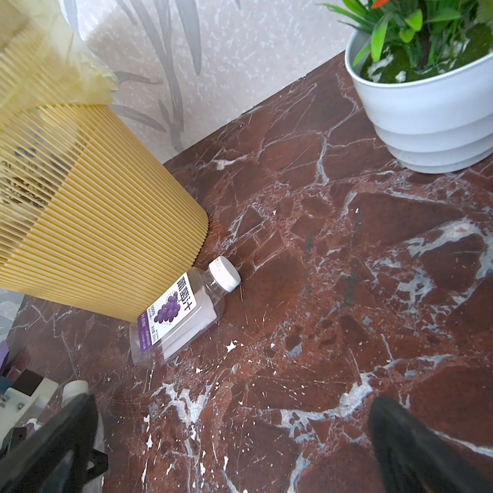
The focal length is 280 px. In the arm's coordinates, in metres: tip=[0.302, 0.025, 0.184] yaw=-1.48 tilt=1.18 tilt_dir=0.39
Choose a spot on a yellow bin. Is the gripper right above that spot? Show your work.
Yellow bin: at (4, 185)
Where the gripper would land: (355, 434)
Offset right in the picture ≈ -0.186 m
Offset up in the picture ≈ 0.164 m
Picture right, in the arm's axes = (cos(yaw), sin(yaw)) = (cos(-1.48), sin(-1.48)) = (0.091, -0.996)
Picture up, in the arm's axes = (-sin(yaw), cos(yaw)) = (0.996, 0.091)
Move = offset right × picture right + offset up × picture up = -0.186 × (0.091, -0.996) + 0.164 × (0.996, 0.091) = (0.146, 0.200) m
Goal = tip + move = (0.302, 0.025) + (0.146, 0.200) = (0.448, 0.225) m
Distance to move = √(0.146² + 0.200²) = 0.248 m
Lined up (within 0.02 m)? 0.248 ≥ 0.02, so no
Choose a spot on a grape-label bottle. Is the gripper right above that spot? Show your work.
Grape-label bottle: at (187, 309)
Where the gripper would land: (355, 434)
Offset right in the picture ≈ -0.145 m
Offset up in the picture ≈ 0.118 m
Picture right, in the arm's axes = (cos(yaw), sin(yaw)) = (cos(-1.48), sin(-1.48)) = (0.091, -0.996)
Picture up, in the arm's axes = (-sin(yaw), cos(yaw)) = (0.996, 0.091)
Move = offset right × picture right + offset up × picture up = -0.145 × (0.091, -0.996) + 0.118 × (0.996, 0.091) = (0.104, 0.155) m
Goal = tip + move = (0.302, 0.025) + (0.104, 0.155) = (0.406, 0.180) m
Distance to move = √(0.104² + 0.155²) = 0.187 m
Lined up (within 0.02 m)? 0.187 ≥ 0.02, so no
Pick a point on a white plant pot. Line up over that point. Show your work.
White plant pot: at (442, 120)
Where the gripper would land: (355, 434)
Offset right in the picture ≈ 0.125 m
Offset up in the picture ≈ 0.171 m
Picture right, in the arm's axes = (cos(yaw), sin(yaw)) = (cos(-1.48), sin(-1.48)) = (0.091, -0.996)
Picture up, in the arm's axes = (-sin(yaw), cos(yaw)) = (0.996, 0.091)
Move = offset right × picture right + offset up × picture up = 0.125 × (0.091, -0.996) + 0.171 × (0.996, 0.091) = (0.182, -0.109) m
Goal = tip + move = (0.302, 0.025) + (0.182, -0.109) = (0.484, -0.084) m
Distance to move = √(0.182² + (-0.109)²) = 0.212 m
Lined up to begin with (within 0.02 m)? 0.212 ≥ 0.02, so no
